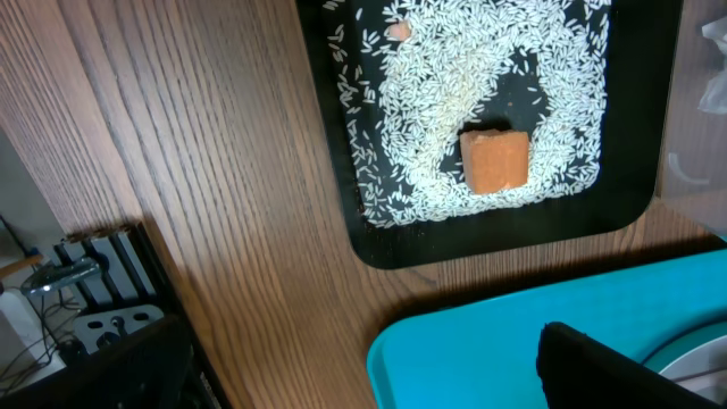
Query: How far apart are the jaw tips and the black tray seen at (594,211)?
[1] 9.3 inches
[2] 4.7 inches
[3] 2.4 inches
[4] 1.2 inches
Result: 1
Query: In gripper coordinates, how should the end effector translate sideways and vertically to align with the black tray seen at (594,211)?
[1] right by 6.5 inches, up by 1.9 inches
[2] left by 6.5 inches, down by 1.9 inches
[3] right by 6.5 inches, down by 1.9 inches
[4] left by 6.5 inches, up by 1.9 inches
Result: 3
